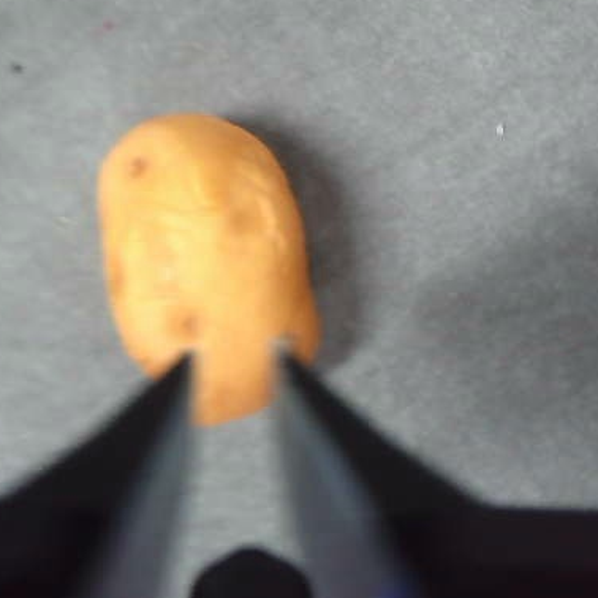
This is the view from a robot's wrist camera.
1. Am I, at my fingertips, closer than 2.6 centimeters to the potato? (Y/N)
N.
